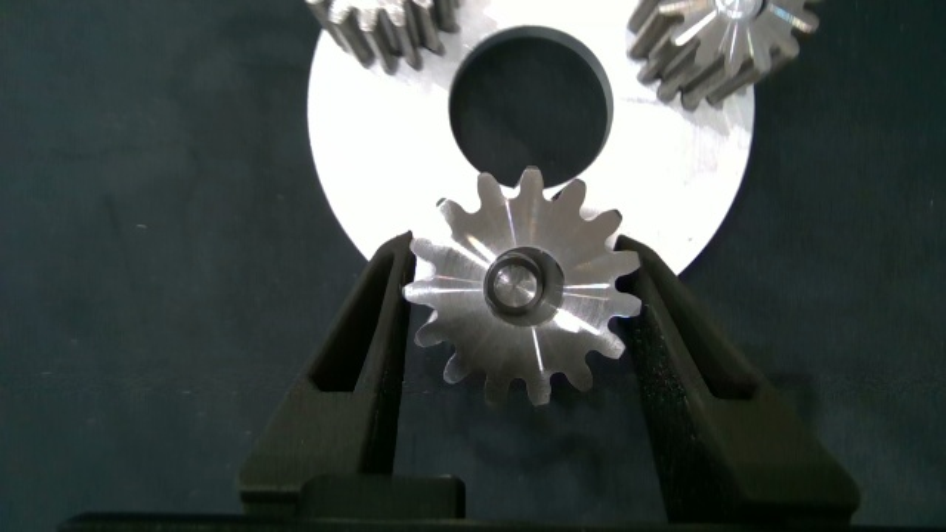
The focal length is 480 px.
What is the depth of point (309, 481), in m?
0.063
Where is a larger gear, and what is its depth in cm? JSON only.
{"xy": [523, 297], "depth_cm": 9.7}
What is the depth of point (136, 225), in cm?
15.5
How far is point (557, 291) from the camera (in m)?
0.097
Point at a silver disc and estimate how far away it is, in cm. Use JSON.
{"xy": [665, 170], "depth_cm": 14.4}
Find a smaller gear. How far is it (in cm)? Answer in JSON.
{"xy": [714, 43], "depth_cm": 11.5}
